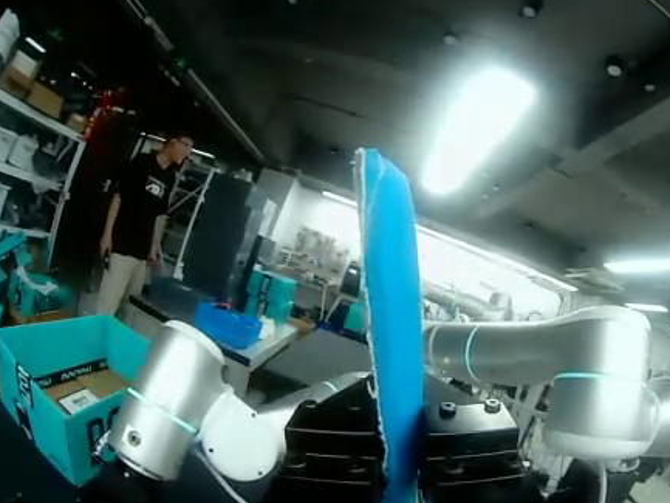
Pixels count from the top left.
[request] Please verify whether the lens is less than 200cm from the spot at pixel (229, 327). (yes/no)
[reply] yes
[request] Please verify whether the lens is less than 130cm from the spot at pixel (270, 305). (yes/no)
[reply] no
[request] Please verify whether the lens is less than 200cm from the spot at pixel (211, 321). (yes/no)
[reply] yes
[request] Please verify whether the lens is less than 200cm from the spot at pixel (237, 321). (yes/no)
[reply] yes
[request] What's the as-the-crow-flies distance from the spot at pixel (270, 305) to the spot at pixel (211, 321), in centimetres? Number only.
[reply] 52.2
